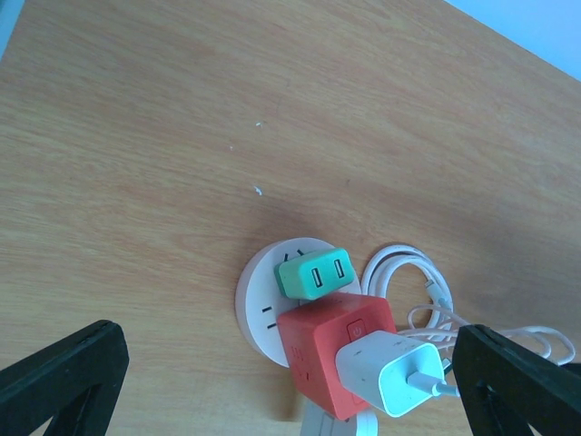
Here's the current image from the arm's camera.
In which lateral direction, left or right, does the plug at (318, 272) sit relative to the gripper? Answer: Right for the plug at (318, 272).
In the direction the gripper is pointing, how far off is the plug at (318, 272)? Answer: The plug at (318, 272): 12.3 centimeters.
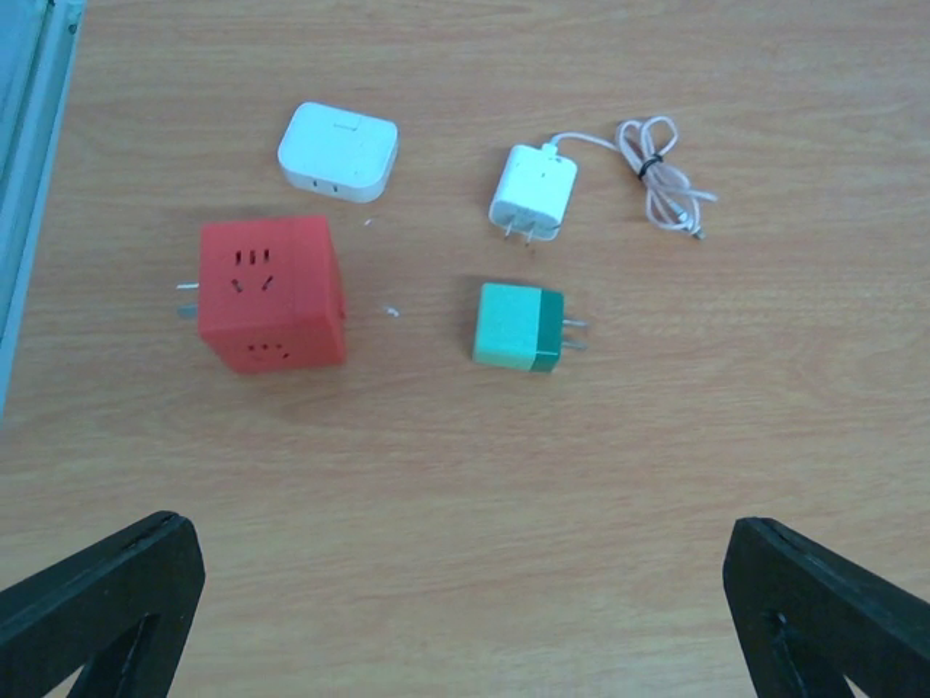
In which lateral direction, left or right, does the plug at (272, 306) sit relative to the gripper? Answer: Left for the plug at (272, 306).
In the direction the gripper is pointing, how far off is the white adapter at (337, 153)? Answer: The white adapter at (337, 153): 28.2 centimeters.
